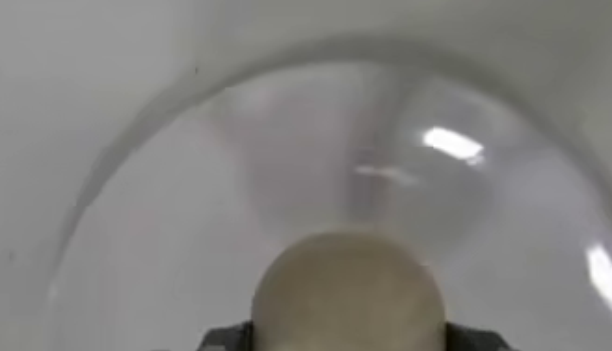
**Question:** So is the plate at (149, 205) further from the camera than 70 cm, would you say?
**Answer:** No.

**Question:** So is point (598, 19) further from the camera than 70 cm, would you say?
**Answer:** No.

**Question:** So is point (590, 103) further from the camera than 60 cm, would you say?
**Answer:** No.

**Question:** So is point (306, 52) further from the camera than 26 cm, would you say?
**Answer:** Yes.

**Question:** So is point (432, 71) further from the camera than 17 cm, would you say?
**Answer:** Yes.

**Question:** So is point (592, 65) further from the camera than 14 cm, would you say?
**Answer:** Yes.

